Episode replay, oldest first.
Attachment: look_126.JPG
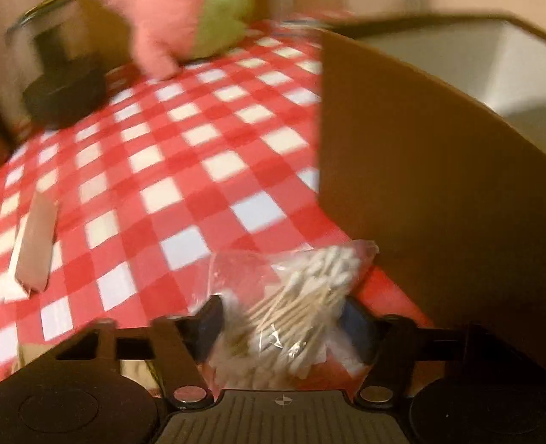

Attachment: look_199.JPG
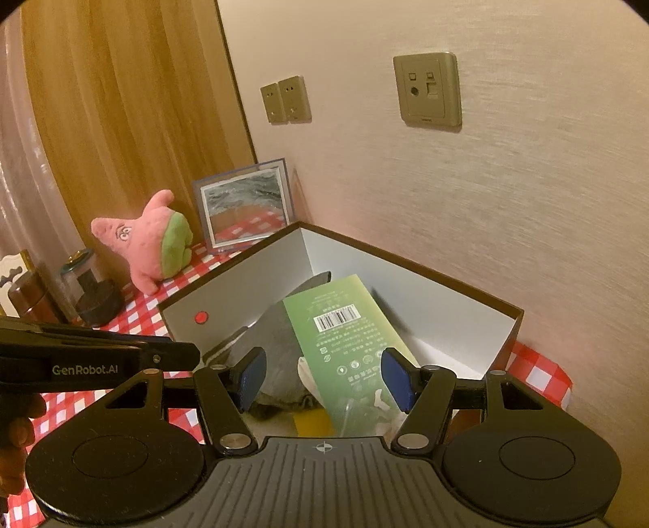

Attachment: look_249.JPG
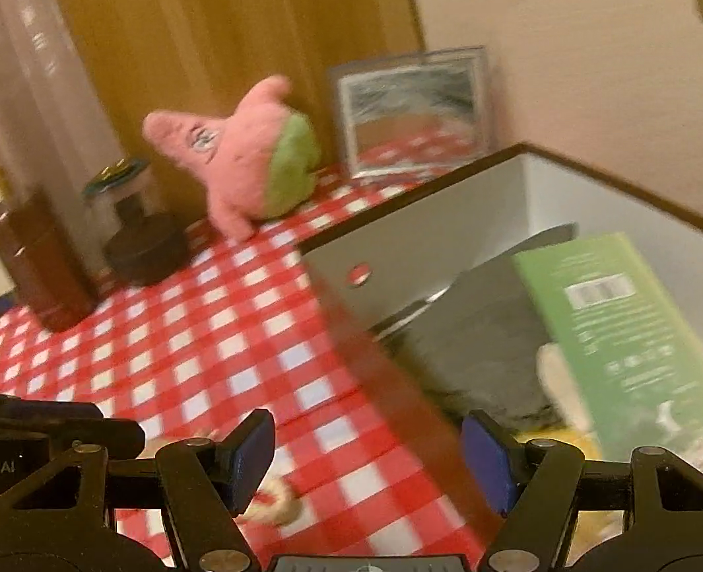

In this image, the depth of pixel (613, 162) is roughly 47.9 cm.
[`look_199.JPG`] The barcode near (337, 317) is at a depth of 32.5 cm.
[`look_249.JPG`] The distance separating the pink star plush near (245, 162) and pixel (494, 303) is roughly 39.7 cm.
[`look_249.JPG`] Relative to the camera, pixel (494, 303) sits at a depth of 37.8 cm.
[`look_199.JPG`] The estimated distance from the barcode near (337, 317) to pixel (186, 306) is 21.2 cm.
